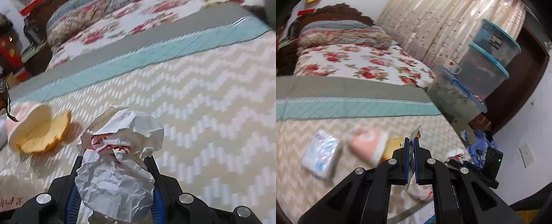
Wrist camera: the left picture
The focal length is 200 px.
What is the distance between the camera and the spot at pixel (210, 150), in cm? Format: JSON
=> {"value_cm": 15.8}
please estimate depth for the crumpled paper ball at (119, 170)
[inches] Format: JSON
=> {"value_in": 3.5}
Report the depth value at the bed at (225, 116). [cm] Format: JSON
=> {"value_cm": 17.7}
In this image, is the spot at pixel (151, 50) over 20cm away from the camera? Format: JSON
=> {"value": true}
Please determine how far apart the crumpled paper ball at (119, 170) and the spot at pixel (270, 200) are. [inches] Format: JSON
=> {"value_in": 4.3}
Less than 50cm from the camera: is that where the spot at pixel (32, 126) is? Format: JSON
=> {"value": true}
